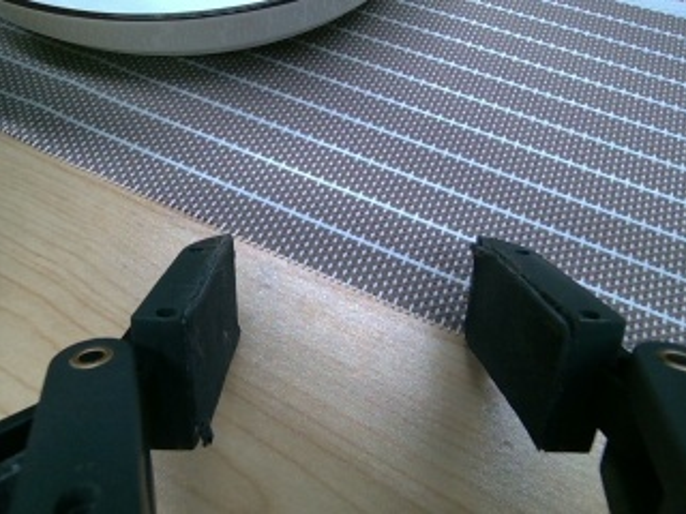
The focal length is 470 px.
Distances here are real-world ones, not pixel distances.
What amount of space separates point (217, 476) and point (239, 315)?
35 mm

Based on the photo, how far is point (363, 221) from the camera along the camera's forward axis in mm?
123

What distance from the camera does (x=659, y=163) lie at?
140mm

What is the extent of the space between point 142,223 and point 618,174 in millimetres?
133

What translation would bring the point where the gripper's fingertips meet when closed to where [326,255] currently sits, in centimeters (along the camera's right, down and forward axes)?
(-0.6, -0.7, 0.4)

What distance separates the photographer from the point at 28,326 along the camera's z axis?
10.2cm

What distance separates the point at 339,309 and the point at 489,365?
3.7cm

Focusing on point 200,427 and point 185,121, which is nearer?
point 200,427

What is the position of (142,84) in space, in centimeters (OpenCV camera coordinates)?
(-6.3, -5.4, 14.3)

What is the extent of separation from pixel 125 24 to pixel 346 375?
9.9 cm

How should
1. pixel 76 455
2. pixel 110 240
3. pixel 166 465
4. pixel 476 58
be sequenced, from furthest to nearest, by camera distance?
1. pixel 476 58
2. pixel 110 240
3. pixel 166 465
4. pixel 76 455

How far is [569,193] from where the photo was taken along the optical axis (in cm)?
13.2

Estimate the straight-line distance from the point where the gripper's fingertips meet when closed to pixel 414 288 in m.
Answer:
0.02

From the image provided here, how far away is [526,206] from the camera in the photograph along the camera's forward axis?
12.9cm

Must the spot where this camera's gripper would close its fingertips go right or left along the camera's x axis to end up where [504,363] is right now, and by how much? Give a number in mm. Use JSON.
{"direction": "right", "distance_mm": 27}

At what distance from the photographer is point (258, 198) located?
124 mm

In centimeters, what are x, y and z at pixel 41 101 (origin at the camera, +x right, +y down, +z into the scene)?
(-9.2, -4.8, 13.6)

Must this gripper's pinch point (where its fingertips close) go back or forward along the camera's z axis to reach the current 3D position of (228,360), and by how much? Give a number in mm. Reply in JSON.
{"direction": "back", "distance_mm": 30}

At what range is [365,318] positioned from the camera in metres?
0.11

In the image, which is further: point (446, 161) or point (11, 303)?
point (446, 161)

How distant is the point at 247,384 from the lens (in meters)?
0.10

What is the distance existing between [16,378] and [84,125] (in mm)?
75

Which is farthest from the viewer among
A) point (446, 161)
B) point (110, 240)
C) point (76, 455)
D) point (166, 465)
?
point (446, 161)

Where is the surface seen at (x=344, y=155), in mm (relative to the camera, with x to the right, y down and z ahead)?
(0, -29, 134)

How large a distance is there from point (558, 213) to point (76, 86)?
14.8cm

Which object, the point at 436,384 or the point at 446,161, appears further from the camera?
the point at 446,161

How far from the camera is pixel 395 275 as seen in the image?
11.6 cm
